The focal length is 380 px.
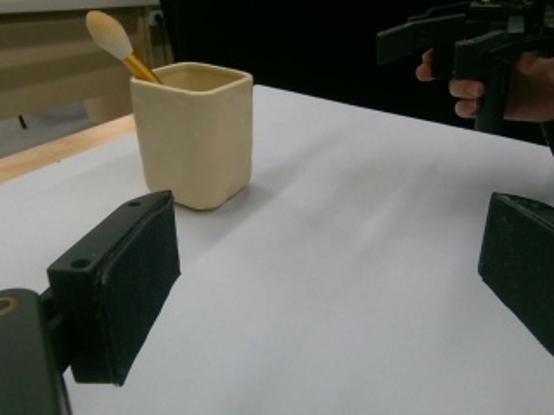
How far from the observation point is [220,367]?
21.8cm

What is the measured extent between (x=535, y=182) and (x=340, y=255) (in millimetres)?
276

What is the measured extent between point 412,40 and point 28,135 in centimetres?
236.7

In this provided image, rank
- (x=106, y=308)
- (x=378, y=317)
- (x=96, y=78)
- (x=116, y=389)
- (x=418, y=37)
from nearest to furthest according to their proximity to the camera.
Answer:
(x=106, y=308)
(x=116, y=389)
(x=378, y=317)
(x=418, y=37)
(x=96, y=78)

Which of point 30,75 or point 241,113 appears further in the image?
point 30,75

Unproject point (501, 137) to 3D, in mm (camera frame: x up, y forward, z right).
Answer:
(100, 523, 321)

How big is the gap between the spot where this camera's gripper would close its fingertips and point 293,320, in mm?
151

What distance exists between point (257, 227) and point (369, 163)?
182mm

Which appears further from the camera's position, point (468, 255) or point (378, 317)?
point (468, 255)

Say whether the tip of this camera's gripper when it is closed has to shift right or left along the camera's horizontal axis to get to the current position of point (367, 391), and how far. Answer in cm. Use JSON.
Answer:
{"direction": "right", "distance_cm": 3.7}

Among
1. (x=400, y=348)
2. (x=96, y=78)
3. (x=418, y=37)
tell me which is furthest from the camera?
(x=96, y=78)

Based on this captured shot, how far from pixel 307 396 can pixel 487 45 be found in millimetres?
242

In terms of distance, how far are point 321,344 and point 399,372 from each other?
4.8cm

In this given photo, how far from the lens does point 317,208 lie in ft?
1.18

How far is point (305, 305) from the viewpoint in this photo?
259mm

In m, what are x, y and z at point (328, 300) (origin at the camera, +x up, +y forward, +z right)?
(-0.065, 0.264, 0.036)

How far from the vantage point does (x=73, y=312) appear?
6.5 centimetres

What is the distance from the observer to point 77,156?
432 millimetres

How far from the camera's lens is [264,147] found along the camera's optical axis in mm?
468

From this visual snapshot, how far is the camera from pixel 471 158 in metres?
0.46

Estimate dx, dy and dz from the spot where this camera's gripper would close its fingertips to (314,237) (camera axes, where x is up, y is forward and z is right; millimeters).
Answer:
(-19, 210, 18)

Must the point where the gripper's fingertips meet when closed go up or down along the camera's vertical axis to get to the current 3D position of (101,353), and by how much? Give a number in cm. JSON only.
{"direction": "down", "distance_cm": 1.8}

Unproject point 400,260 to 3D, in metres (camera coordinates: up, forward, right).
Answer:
(-0.043, 0.302, 0.101)

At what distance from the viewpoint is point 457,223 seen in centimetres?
34.5

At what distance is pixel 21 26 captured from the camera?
1.64m

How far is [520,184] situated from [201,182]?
1.147 feet

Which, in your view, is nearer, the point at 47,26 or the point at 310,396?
the point at 310,396
